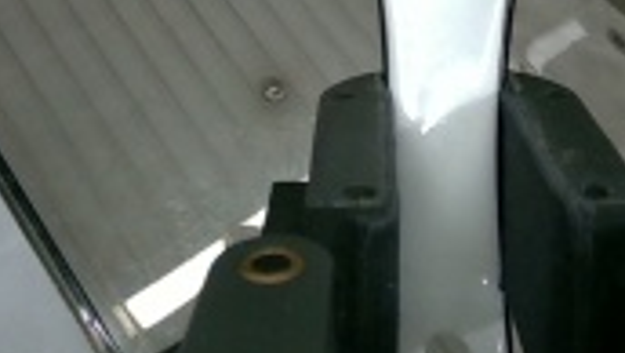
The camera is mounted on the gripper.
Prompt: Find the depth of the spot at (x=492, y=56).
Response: 9.2 cm.

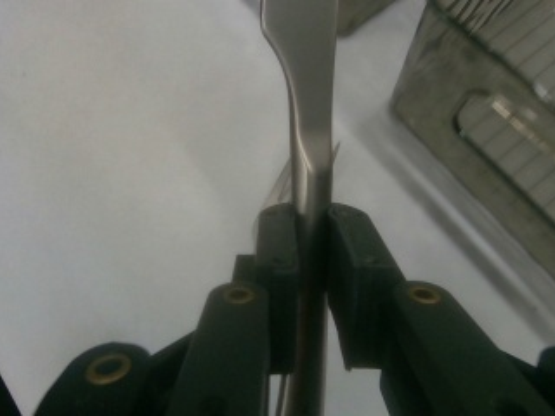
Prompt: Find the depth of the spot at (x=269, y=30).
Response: 7.8 cm.

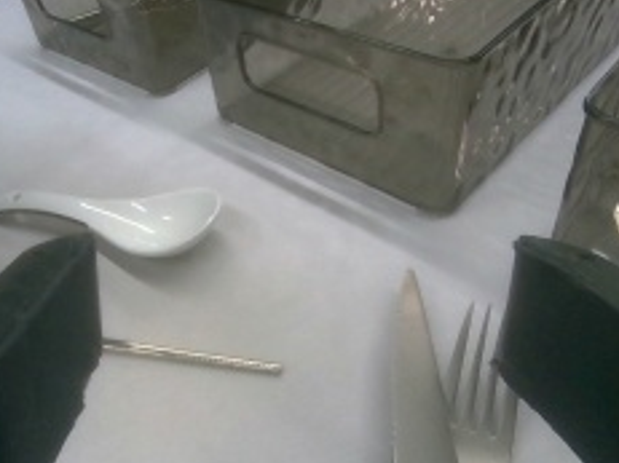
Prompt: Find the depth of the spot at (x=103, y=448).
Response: 19.3 cm.

